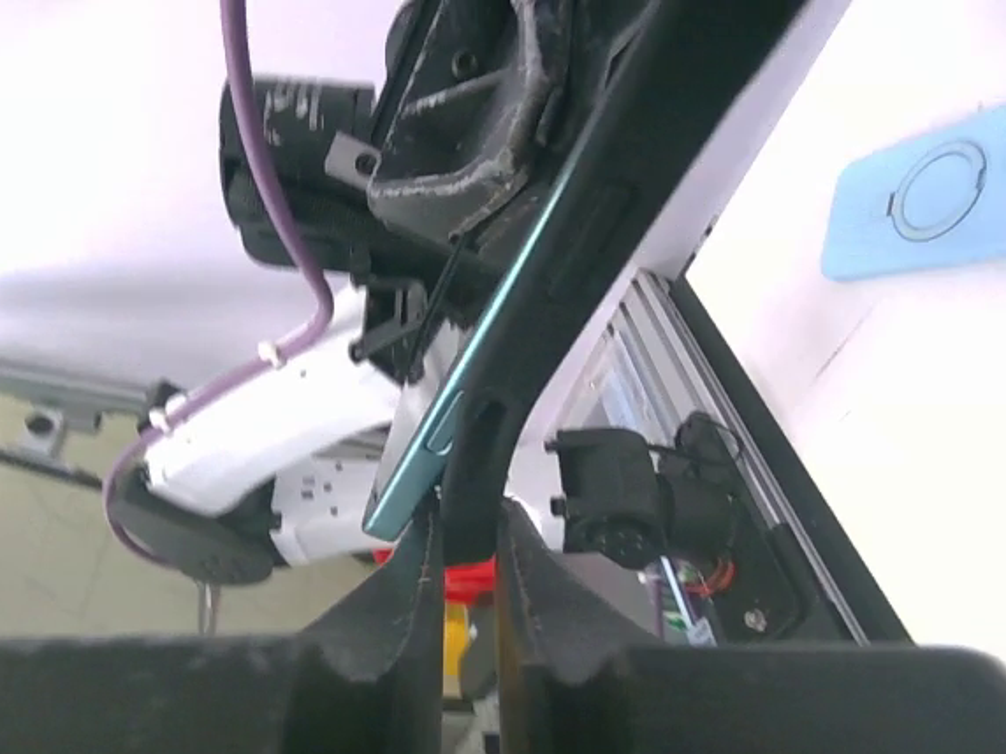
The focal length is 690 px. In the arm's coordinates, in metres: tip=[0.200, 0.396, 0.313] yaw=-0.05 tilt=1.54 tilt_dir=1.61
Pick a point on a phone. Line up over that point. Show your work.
Phone: at (948, 197)
Spot straight below the gripper: right of the picture
Offset right in the picture ≈ -0.006 m
Offset up in the picture ≈ 0.253 m
Picture right, in the arm's axes = (cos(yaw), sin(yaw)) = (cos(-0.05), sin(-0.05)) = (0.999, -0.050)
Picture up, in the arm's axes = (-sin(yaw), cos(yaw)) = (0.050, 0.999)
Move = offset right × picture right + offset up × picture up = -0.006 × (0.999, -0.050) + 0.253 × (0.050, 0.999) = (0.007, 0.253) m
Goal = tip + move = (0.200, 0.396) + (0.007, 0.253) = (0.207, 0.649) m
Length of the move = √(0.007² + 0.253²) = 0.253 m
Lined up before moving (within 0.02 m)? 0.253 ≥ 0.02, so no
